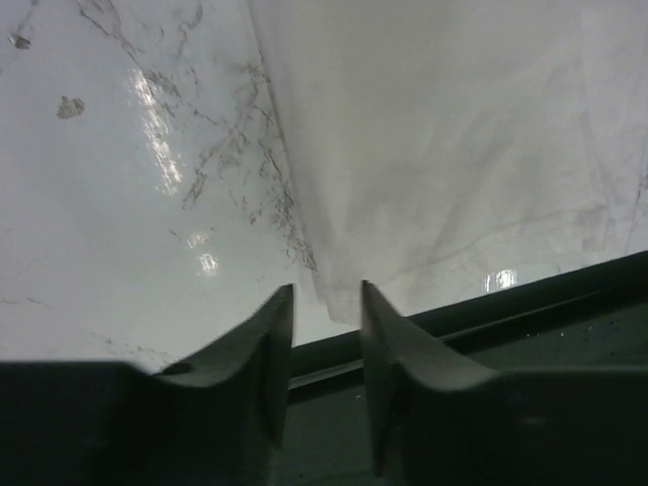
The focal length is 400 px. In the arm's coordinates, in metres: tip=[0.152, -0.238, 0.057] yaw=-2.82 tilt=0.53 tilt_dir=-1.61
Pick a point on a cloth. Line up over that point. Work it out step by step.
Cloth: at (464, 136)
Where the gripper would land: (305, 245)
Gap right in the picture ~ 0.076 m
Gap up in the picture ~ 0.050 m
Picture right, in the arm's axes = (cos(yaw), sin(yaw)) = (cos(-2.82), sin(-2.82)) = (-0.949, -0.316)
Picture up, in the arm's axes = (-sin(yaw), cos(yaw)) = (0.316, -0.949)
Move = gap right * picture right + gap up * picture up = 0.076 * (-0.949, -0.316) + 0.050 * (0.316, -0.949) = (-0.056, -0.071) m
New position = tip + move = (0.152, -0.238) + (-0.056, -0.071) = (0.096, -0.309) m
Length of the move = sqrt((-0.056)**2 + (-0.071)**2) = 0.090 m
Lined up before the move (within 0.02 m)? 0.090 >= 0.02, so no
